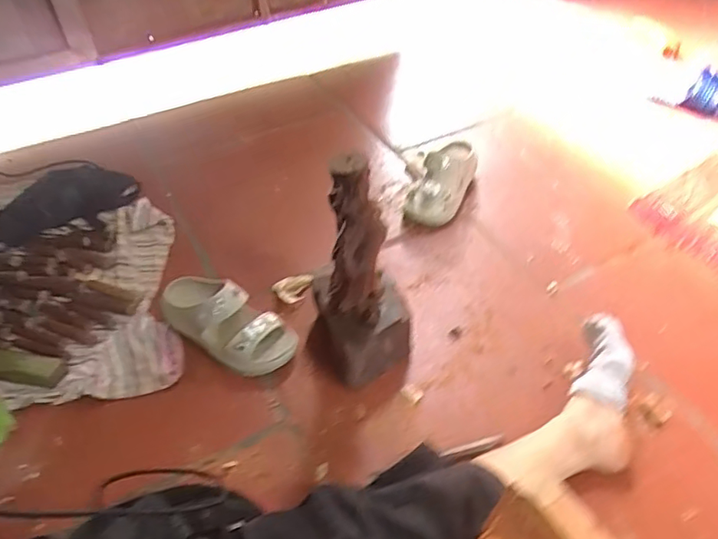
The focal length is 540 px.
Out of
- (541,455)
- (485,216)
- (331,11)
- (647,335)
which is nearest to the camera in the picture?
(541,455)

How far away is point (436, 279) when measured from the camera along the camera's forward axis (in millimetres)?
1008

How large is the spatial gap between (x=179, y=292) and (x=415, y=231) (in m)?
0.480

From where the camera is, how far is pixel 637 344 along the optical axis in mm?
880

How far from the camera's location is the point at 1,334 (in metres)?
0.896

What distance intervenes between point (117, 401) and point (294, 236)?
0.763 metres

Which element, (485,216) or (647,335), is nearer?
(647,335)

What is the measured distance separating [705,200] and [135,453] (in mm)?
1197

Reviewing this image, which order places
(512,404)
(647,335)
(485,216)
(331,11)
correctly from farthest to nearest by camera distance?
1. (331,11)
2. (485,216)
3. (647,335)
4. (512,404)

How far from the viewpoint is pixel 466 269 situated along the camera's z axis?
1.017 metres

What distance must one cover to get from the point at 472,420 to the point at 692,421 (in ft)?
1.061

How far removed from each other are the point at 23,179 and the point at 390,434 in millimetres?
922

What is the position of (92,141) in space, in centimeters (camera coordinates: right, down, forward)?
(-64.9, -31.1, 132.0)

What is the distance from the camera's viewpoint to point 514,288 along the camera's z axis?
3.247 feet

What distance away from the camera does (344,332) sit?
32.03 inches

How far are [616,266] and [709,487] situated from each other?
41.9cm

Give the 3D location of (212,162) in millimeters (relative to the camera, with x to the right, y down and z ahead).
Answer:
(-374, -274, 1385)

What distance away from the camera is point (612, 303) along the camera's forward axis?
94.5 cm

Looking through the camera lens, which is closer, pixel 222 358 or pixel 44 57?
pixel 222 358

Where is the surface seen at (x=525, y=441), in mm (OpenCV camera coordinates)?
(223, 230, 726)

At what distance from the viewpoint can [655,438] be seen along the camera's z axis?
77.6cm

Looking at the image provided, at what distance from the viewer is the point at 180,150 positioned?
1.346 m
